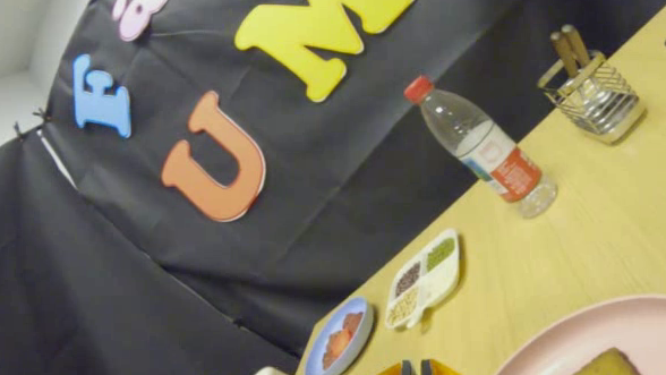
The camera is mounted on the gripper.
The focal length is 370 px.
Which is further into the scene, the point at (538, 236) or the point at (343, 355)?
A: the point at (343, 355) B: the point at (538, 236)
A
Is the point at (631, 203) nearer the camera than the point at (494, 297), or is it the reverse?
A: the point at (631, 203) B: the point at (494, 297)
A
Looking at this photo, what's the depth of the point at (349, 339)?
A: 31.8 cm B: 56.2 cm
B
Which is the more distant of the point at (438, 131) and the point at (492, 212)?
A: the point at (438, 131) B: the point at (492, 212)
B
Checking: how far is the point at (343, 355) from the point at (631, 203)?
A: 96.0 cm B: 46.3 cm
B
